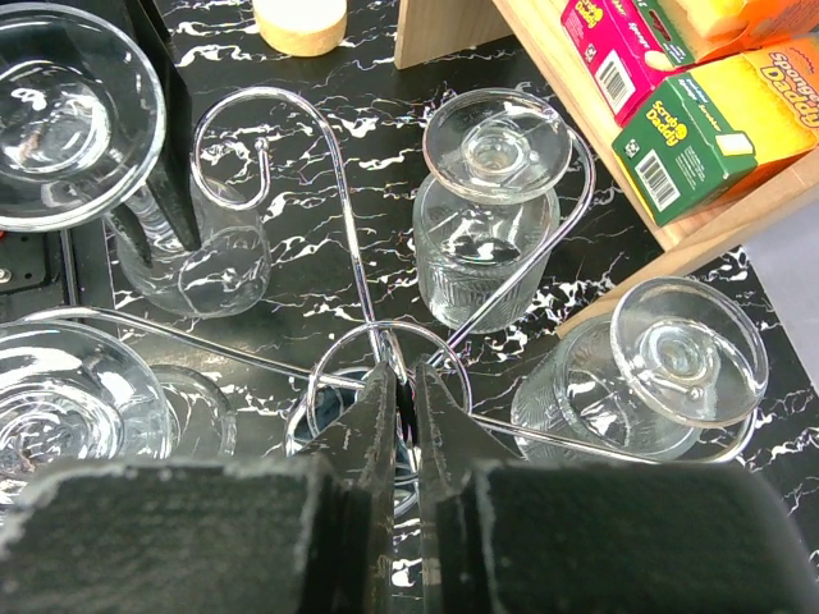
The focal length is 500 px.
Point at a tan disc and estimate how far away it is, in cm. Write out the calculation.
Pixel: (305, 28)
Edges: (260, 28), (344, 28)
Size in the image = 344 - 260 = 84 px
Actual size ~ 9.9 cm
Distance = focal length * actual size / size in the image = 500 * 9.9 / 84 = 58.9 cm
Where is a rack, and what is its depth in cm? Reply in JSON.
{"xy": [437, 28], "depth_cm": 58.7}
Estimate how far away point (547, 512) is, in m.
0.034
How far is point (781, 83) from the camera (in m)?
0.304
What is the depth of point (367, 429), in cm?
9.5
